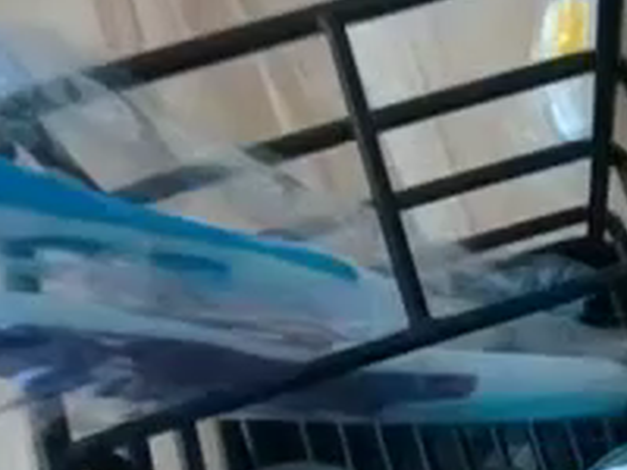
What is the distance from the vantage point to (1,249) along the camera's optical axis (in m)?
0.10

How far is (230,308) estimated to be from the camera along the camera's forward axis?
0.10 m

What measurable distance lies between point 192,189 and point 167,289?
2.0 cm

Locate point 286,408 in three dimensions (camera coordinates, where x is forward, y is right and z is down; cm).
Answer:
(10.8, -0.3, 1.8)

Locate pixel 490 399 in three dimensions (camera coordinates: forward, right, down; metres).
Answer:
(0.127, 0.022, 0.021)

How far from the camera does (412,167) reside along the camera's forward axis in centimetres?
22.2

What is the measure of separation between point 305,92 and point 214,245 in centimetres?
13.4

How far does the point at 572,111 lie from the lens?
0.693 feet

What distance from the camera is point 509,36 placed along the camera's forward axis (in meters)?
0.23

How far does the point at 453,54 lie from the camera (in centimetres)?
23.3

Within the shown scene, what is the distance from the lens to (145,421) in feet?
0.32

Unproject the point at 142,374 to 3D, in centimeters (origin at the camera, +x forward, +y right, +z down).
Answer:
(9.9, -1.5, 1.3)

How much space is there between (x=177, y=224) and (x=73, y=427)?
0.02 m

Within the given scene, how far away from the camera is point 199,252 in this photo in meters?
0.11

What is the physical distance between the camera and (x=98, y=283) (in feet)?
0.32
